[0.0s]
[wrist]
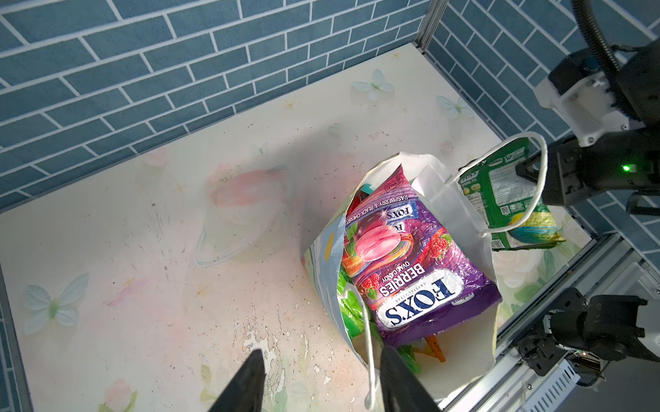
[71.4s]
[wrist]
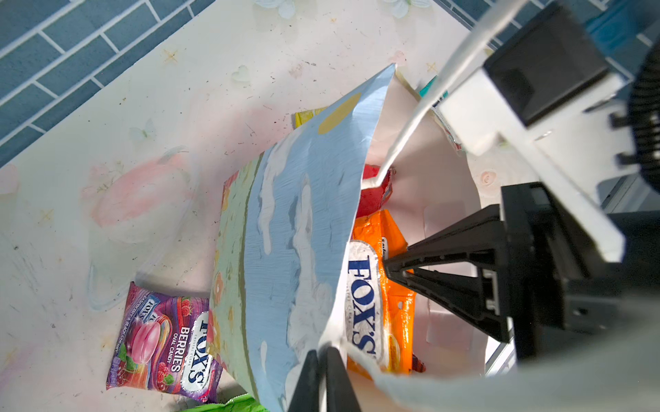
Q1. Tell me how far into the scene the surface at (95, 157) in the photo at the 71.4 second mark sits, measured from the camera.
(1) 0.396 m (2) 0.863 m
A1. (1)

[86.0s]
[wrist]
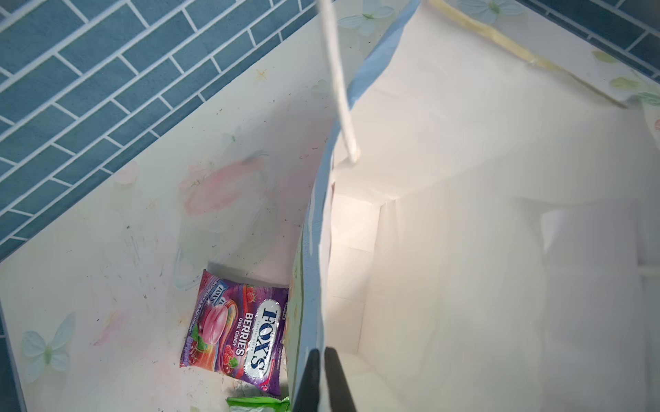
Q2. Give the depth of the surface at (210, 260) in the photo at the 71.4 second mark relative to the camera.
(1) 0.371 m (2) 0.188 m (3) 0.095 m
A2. (1)

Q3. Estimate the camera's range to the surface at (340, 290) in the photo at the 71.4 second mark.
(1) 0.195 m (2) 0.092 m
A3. (2)

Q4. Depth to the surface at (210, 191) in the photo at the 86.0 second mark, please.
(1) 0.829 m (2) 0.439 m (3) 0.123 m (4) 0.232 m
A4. (2)

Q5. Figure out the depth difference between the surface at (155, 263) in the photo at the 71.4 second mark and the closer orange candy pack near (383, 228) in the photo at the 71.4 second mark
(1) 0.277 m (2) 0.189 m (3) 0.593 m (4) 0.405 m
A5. (2)

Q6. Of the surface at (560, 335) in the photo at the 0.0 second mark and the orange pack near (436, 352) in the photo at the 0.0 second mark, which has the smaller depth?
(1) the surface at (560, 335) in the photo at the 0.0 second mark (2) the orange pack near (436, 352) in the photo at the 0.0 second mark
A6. (2)

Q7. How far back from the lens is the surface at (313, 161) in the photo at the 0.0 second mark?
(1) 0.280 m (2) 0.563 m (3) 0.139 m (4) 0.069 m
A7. (2)

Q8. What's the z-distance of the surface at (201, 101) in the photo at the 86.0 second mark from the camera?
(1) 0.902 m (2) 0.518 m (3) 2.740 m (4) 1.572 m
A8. (2)

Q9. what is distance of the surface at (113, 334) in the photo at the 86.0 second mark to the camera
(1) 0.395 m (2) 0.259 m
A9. (1)

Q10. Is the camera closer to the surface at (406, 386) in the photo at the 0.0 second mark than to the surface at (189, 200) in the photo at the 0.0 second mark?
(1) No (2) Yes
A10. (2)

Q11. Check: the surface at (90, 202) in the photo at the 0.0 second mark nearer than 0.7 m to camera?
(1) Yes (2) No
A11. (1)

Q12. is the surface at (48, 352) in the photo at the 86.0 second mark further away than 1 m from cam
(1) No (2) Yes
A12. (1)

